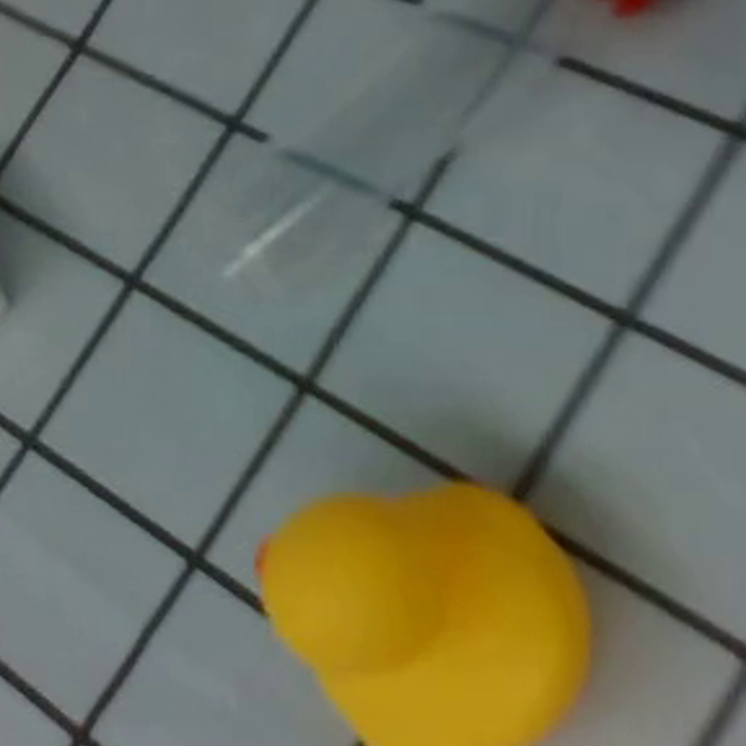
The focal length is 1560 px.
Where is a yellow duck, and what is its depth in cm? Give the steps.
Location: (436, 612)
Opposite edges: (342, 496), (536, 739)
Size in the image = √((536 − 342)² + (739 − 496)²) = 311 px
Real size ≈ 5.5 cm
Depth = focal length × real size / size in the image = 1560 × 5.5 / 311 = 27.6 cm
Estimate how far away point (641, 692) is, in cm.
29.4
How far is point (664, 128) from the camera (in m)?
0.33
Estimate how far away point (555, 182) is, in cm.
32.9
